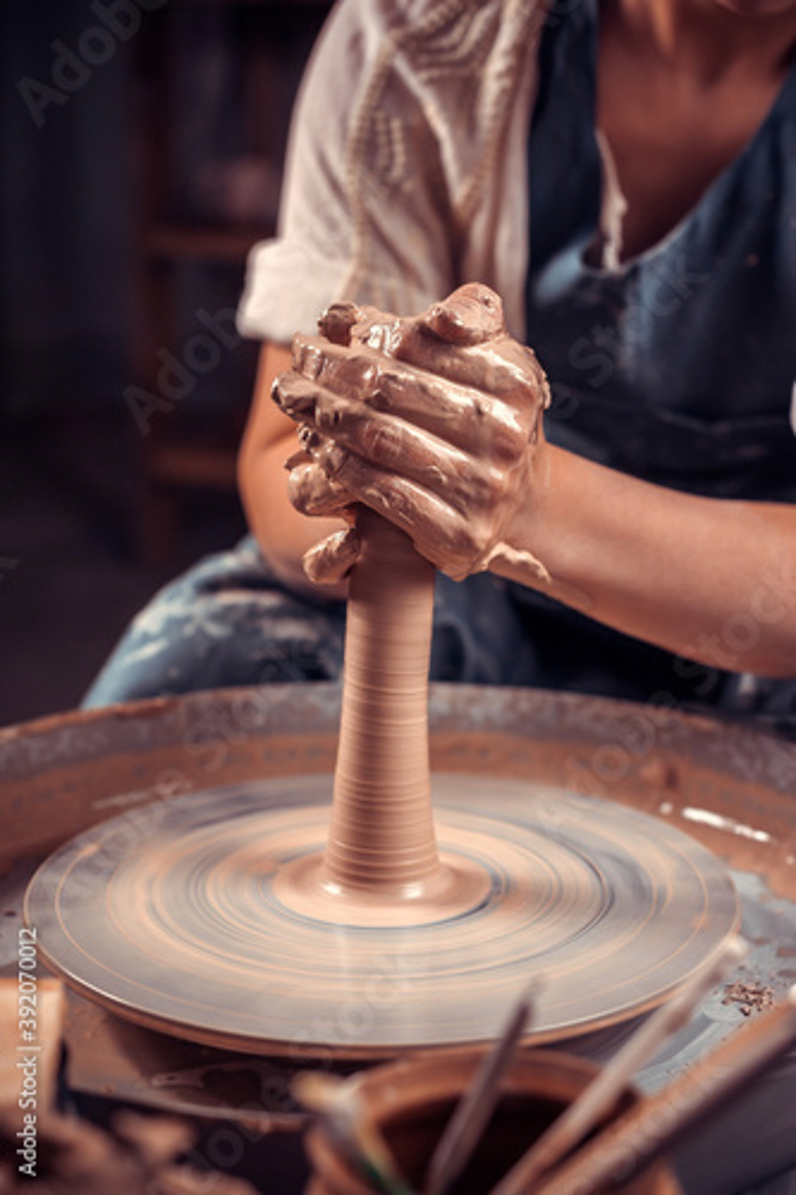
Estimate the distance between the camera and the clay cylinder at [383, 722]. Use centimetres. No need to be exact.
88 cm
